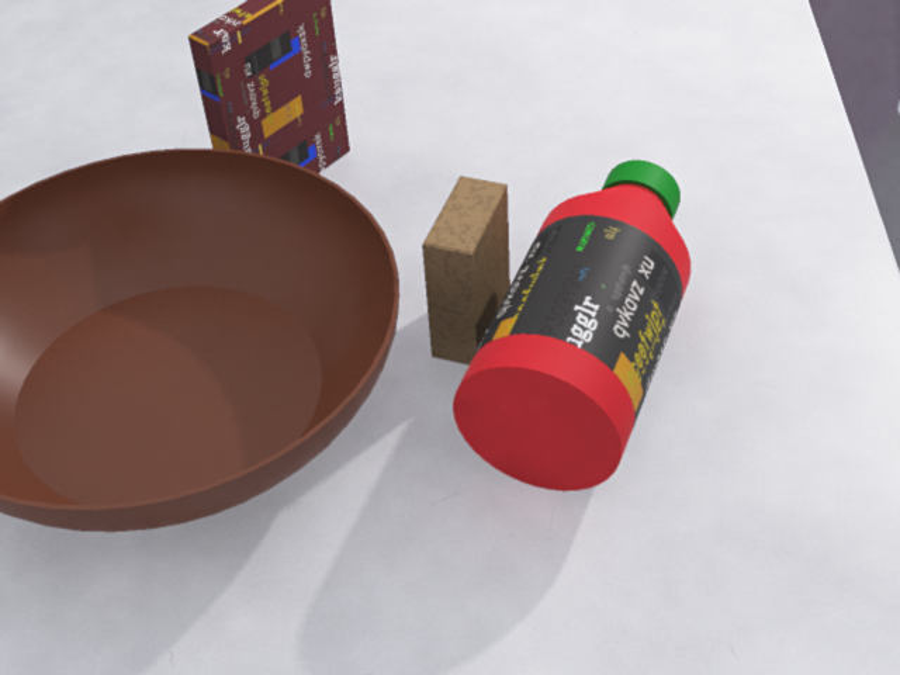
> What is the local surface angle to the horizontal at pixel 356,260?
58°
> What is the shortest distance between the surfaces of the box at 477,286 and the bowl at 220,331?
0.9 centimeters
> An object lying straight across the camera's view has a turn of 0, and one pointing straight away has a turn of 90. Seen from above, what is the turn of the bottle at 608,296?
69°
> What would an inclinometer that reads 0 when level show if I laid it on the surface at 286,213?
58°
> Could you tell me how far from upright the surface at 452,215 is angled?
90°
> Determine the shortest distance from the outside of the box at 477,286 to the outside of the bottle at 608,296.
0.9 centimeters
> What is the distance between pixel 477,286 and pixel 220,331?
10.7 centimeters
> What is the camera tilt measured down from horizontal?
45°
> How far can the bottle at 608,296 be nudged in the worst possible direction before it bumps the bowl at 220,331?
2.6 centimeters
